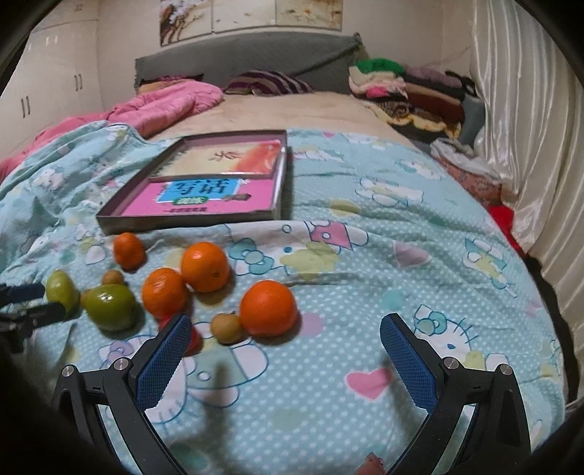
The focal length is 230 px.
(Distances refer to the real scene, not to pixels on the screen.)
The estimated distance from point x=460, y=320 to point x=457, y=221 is 14.6 centimetres.
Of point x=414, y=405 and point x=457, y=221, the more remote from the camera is point x=457, y=221.
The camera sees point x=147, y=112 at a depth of 55.4 centimetres.
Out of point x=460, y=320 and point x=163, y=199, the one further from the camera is point x=163, y=199.
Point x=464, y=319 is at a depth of 14.4 centimetres.
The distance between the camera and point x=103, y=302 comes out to 12.8 centimetres.
